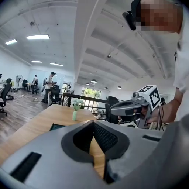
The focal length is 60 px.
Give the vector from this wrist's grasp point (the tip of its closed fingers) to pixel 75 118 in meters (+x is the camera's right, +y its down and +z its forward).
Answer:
(-0.242, 0.252, 0.529)

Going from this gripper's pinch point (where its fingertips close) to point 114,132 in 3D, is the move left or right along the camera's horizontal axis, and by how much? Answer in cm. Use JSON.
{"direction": "right", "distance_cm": 2.3}

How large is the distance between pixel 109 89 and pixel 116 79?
143.3 centimetres

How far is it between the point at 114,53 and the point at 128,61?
120.0cm

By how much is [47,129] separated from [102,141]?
1.797 ft

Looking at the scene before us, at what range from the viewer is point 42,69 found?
403.8cm

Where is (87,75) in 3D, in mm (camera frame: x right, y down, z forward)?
(-683, -2005, 5752)

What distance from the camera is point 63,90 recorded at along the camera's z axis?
5.13m

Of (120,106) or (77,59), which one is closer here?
(120,106)

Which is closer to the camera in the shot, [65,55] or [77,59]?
[77,59]

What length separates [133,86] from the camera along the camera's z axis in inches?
206.99

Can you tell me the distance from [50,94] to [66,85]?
10.244 ft

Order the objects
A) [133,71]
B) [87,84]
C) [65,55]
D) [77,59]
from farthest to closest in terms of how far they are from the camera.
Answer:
[87,84], [133,71], [65,55], [77,59]

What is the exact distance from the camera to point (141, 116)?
0.16 meters

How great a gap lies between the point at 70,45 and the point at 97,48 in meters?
1.71

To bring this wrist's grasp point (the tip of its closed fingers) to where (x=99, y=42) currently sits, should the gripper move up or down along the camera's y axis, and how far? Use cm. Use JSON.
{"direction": "up", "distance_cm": 280.1}

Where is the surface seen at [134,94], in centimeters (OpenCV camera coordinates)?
(16.1, 0.3, 19.6)

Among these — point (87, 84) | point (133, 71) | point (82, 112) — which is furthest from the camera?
point (87, 84)

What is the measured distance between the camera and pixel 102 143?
0.07 meters

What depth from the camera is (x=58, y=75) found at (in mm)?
4793

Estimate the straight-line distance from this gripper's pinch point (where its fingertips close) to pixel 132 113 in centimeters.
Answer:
12.9

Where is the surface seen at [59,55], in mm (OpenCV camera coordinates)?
(-2887, -3338, 3616)

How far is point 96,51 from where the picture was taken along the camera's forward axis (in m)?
3.10

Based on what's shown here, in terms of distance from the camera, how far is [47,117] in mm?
506

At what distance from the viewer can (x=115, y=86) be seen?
6.51 metres

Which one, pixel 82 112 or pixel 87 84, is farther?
pixel 87 84

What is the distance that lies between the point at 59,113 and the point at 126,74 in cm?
625.2
